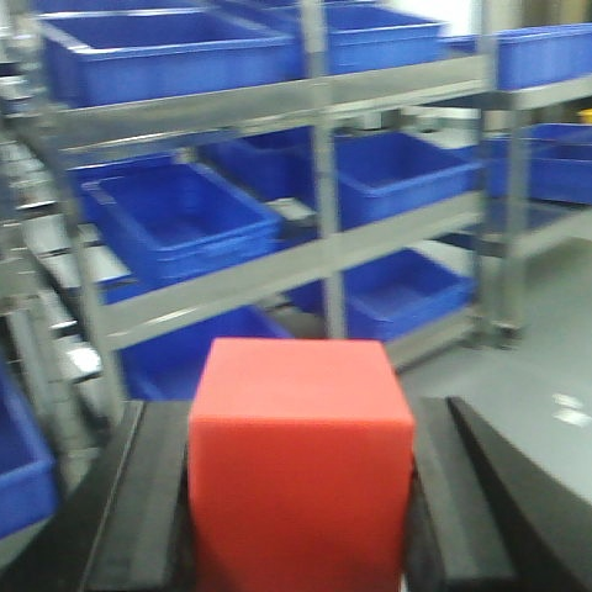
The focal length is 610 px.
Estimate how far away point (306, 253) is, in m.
1.591
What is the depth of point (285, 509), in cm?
8.4
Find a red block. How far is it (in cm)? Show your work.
Location: (301, 437)
Opposite edges: (189, 465), (411, 465)
Span in the image = 411 - 189 = 222 px
True span: about 3.1 cm
Distance = focal length * true span / span in the image = 610 * 3.1 / 222 = 8.5 cm
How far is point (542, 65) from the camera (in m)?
1.654
